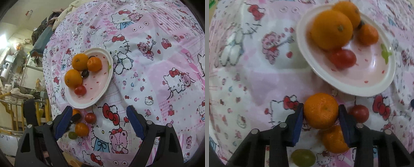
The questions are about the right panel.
* **camera range to the small mandarin at pixel (321, 110) (centimetres):** 10.0
* **Euclidean the green grape at pixel (303, 158)–the small mandarin at pixel (321, 110) (centimetres):** 7.2
* **distance from camera to the red tomato at pixel (343, 58) (centimetres):** 13.0
